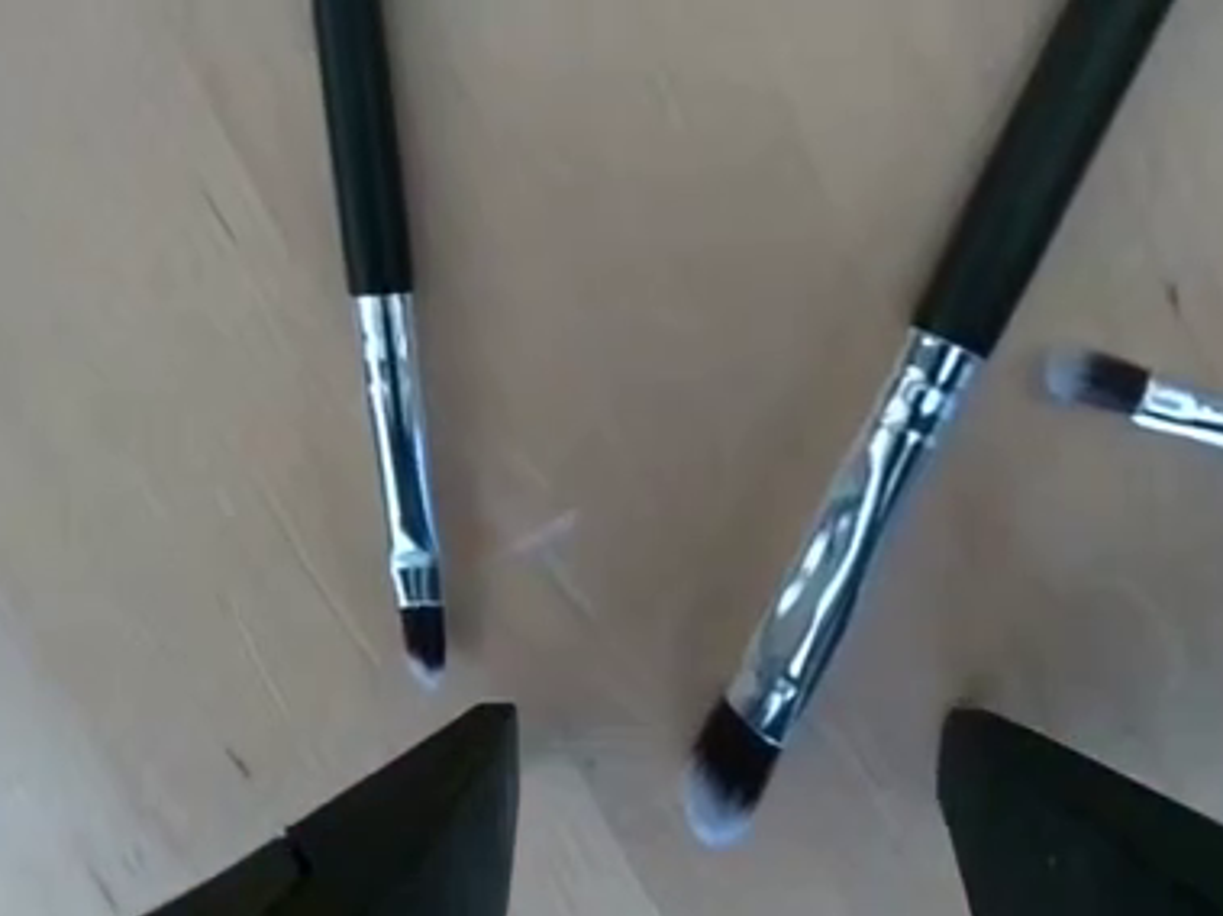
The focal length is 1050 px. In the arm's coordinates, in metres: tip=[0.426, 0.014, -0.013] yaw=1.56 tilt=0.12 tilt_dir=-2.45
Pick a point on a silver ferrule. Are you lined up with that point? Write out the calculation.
Silver ferrule: at (805, 624)
Going straight down, the gripper lands at: (747, 753)
Error right in the picture ≈ 0.005 m
Error up in the picture ≈ 0.016 m
Picture right, in the arm's axes = (cos(yaw), sin(yaw)) = (cos(1.56), sin(1.56)) = (0.011, 1.000)
Picture up, in the arm's axes = (-sin(yaw), cos(yaw)) = (-1.000, 0.011)
Move = error right · picture right + error up · picture up = 0.005 · (0.011, 1.000) + 0.016 · (-1.000, 0.011) = (-0.016, 0.005) m
Goal = tip + move = (0.426, 0.014) + (-0.016, 0.005) = (0.410, 0.019) m
Distance to move = √((-0.016)² + 0.005²) = 0.017 m
Lined up (within 0.02 m)? 0.017 < 0.02, so yes
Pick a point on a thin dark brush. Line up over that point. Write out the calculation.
Thin dark brush: at (1092, 382)
Going straight down, the gripper lands at: (747, 753)
Error right in the picture ≈ 0.030 m
Error up in the picture ≈ 0.038 m
Picture right, in the arm's axes = (cos(yaw), sin(yaw)) = (cos(1.56), sin(1.56)) = (0.011, 1.000)
Picture up, in the arm's axes = (-sin(yaw), cos(yaw)) = (-1.000, 0.011)
Move = error right · picture right + error up · picture up = 0.030 · (0.011, 1.000) + 0.038 · (-1.000, 0.011) = (-0.038, 0.030) m
Goal = tip + move = (0.426, 0.014) + (-0.038, 0.030) = (0.388, 0.044) m
Distance to move = √((-0.038)² + 0.030²) = 0.048 m
Lined up to begin with (within 0.02 m)? 0.048 ≥ 0.02, so no
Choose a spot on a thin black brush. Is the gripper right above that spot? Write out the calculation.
Thin black brush: at (1092, 53)
Going straight down, the gripper lands at: (747, 753)
Error right in the picture ≈ 0.025 m
Error up in the picture ≈ 0.065 m
Picture right, in the arm's axes = (cos(yaw), sin(yaw)) = (cos(1.56), sin(1.56)) = (0.011, 1.000)
Picture up, in the arm's axes = (-sin(yaw), cos(yaw)) = (-1.000, 0.011)
Move = error right · picture right + error up · picture up = 0.025 · (0.011, 1.000) + 0.065 · (-1.000, 0.011) = (-0.065, 0.026) m
Goal = tip + move = (0.426, 0.014) + (-0.065, 0.026) = (0.361, 0.040) m
Distance to move = √((-0.065)² + 0.026²) = 0.070 m
Lined up (within 0.02 m)? 0.070 ≥ 0.02, so no
